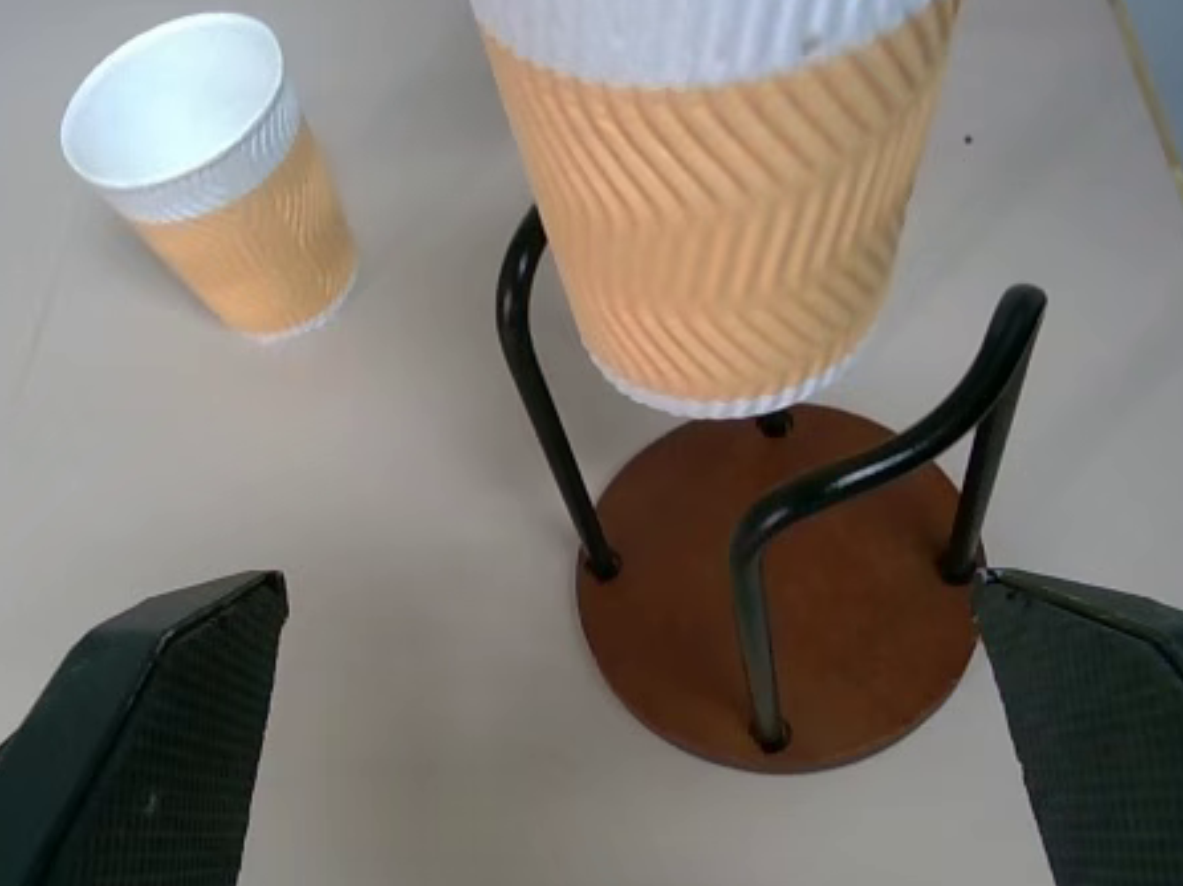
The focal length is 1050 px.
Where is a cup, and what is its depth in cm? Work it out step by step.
Position in the image: (184, 126)
Opposite edges: (144, 31), (265, 337)
Size in the image = √((265 − 144)² + (337 − 31)²) = 329 px
Actual size ≈ 10.2 cm
Distance from the camera = focal length × actual size ÷ size in the image = 1050 × 10.2 ÷ 329 = 32.6 cm
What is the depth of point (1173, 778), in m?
0.073
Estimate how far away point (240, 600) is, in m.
0.091
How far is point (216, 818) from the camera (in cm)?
8.3
